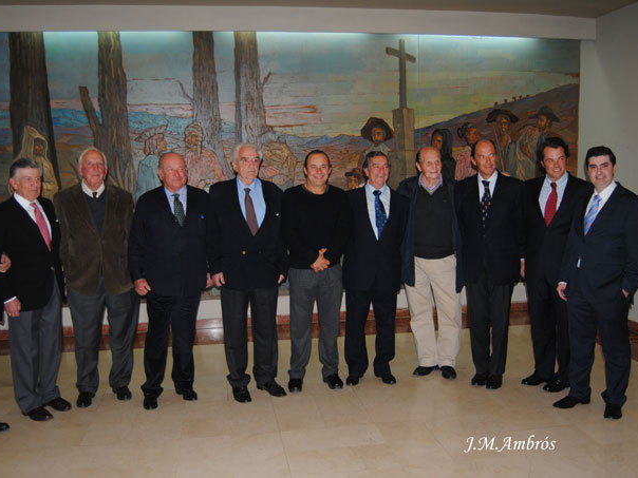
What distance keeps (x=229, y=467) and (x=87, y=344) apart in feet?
5.37

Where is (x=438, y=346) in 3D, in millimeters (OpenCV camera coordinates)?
(1019, 916, 4600)

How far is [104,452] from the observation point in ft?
11.1

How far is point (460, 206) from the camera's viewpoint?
4.31 metres

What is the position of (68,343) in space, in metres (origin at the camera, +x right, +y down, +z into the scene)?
(-2.69, 1.12, 5.84)

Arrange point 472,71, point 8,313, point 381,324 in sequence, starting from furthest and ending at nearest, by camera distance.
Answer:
point 472,71, point 381,324, point 8,313

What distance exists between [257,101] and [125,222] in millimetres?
2670

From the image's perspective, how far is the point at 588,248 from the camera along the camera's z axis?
362 centimetres

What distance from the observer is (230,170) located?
20.6ft

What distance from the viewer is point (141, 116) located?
6051mm

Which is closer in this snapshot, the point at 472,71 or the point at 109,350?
the point at 109,350

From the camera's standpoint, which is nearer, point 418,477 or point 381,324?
point 418,477

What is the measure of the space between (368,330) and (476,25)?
381cm

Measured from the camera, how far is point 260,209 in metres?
4.09

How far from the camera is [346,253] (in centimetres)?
429

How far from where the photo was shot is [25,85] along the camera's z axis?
586 cm

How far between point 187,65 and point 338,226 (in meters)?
3.08

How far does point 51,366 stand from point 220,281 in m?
1.38

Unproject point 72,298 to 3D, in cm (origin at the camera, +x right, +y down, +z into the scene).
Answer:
(-183, 44, 405)

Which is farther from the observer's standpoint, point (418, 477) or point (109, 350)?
point (109, 350)

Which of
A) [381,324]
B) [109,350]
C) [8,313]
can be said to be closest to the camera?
[8,313]

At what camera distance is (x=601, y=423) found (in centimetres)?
359

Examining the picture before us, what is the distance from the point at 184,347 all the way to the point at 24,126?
136 inches
